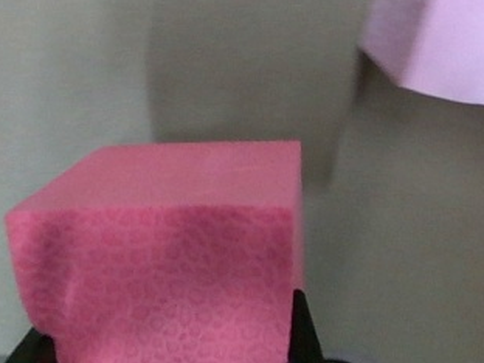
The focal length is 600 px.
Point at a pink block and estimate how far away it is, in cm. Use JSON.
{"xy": [157, 255], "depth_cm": 12.1}
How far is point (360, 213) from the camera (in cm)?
21.8
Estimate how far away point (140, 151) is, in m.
0.172
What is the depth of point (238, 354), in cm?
12.4
